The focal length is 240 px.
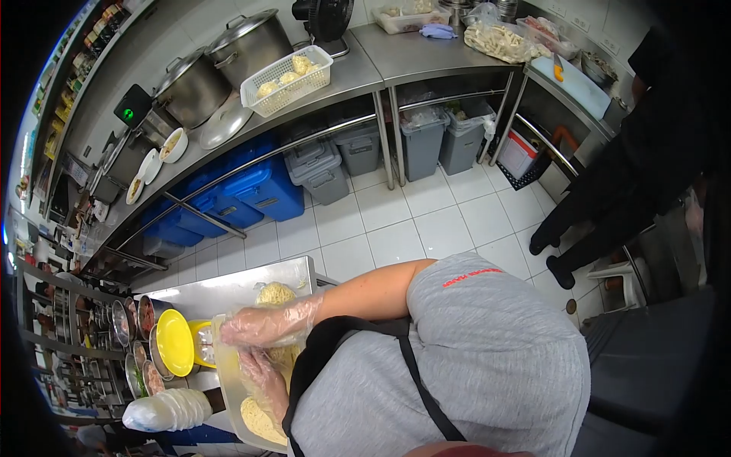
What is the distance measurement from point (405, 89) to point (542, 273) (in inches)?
52.81

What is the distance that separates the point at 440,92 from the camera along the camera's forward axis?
1.02 metres

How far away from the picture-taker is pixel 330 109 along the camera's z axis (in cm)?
119.0

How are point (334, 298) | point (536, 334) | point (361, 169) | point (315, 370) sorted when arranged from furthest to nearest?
point (361, 169) > point (334, 298) > point (315, 370) > point (536, 334)

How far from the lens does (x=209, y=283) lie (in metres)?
0.58

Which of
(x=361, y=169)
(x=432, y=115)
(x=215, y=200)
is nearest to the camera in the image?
(x=432, y=115)

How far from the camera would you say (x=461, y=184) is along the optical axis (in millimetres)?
1424

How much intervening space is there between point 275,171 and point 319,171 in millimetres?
232

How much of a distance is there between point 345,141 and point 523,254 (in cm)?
124.1

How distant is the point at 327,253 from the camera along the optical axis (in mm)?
1453

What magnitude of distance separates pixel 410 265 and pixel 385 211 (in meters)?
1.18

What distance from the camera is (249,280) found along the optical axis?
0.56 m

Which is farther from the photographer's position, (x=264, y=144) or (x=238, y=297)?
(x=264, y=144)

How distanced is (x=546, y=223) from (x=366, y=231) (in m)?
1.12

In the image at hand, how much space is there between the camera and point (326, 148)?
114.9 cm

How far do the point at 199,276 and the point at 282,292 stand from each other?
1.67 meters

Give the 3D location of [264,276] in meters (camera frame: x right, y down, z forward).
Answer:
(-0.261, 0.116, 0.559)

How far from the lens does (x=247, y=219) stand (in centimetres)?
152.3

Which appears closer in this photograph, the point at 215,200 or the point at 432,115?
the point at 432,115

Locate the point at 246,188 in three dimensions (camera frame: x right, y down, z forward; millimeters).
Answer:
(-599, -221, 1067)

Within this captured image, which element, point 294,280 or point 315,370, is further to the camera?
point 294,280

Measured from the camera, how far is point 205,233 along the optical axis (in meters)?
1.61

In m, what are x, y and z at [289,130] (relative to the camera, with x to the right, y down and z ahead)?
(-0.441, -0.593, 1.233)
